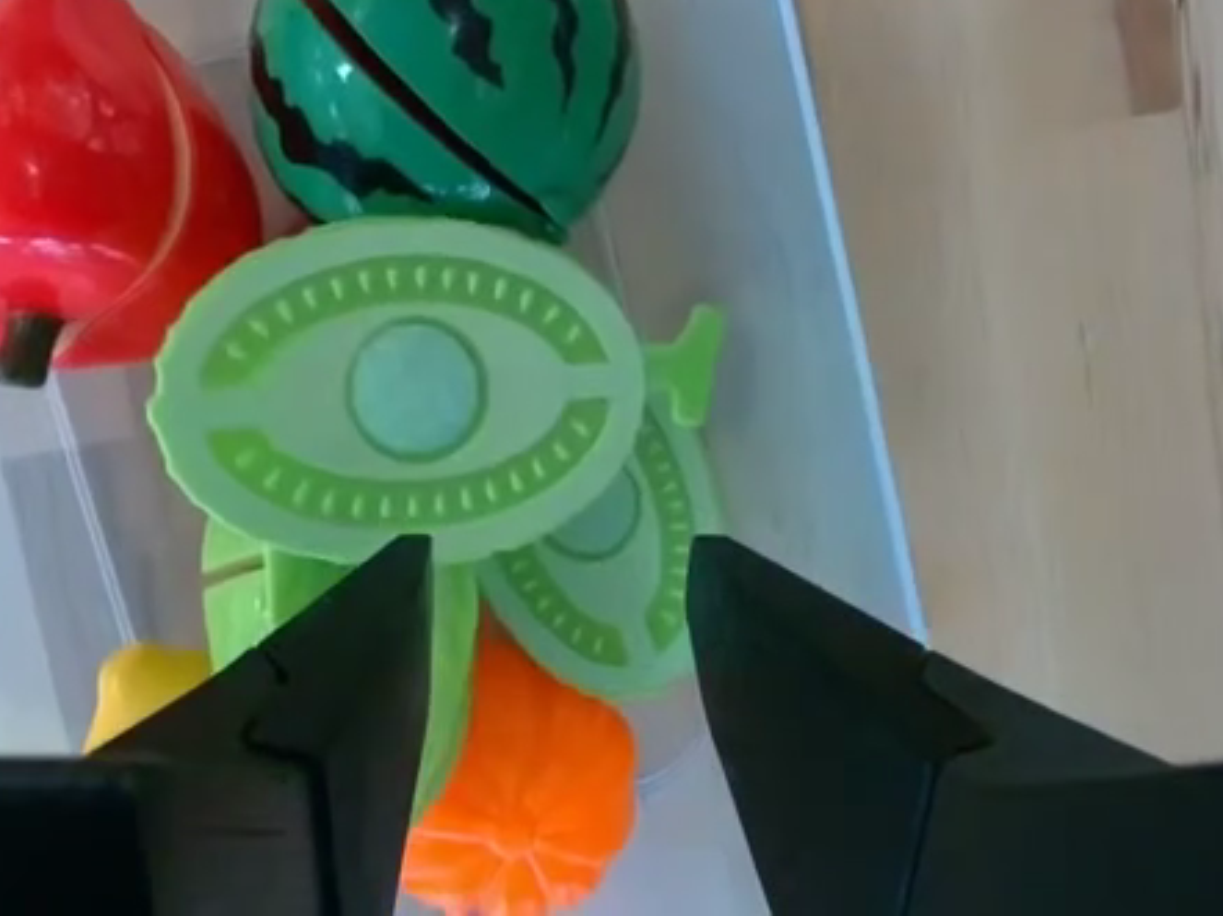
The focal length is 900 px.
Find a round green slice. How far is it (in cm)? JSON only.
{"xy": [402, 405], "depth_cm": 12.4}
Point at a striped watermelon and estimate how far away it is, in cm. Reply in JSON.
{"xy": [444, 59], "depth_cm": 12.6}
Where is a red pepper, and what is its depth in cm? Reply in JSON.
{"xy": [48, 170], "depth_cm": 13.1}
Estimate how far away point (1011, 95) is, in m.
0.192
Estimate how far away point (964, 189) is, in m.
0.193
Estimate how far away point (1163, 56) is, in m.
0.193
